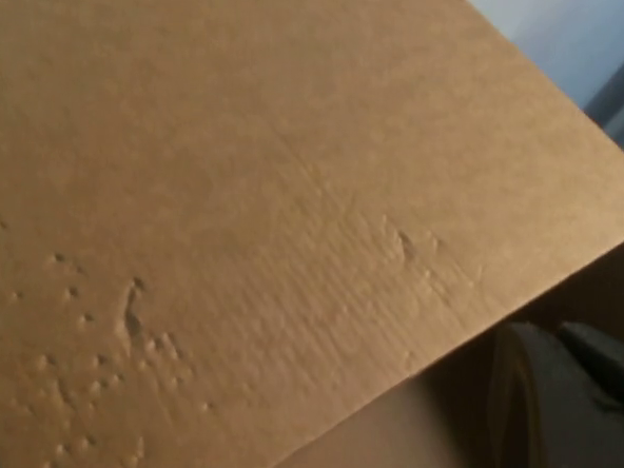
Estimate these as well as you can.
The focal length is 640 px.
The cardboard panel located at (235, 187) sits 20.3 centimeters from the camera.
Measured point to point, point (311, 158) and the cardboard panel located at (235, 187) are 3.3 centimeters apart.
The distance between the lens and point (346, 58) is 26.5 centimeters.
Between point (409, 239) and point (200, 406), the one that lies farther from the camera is point (409, 239).
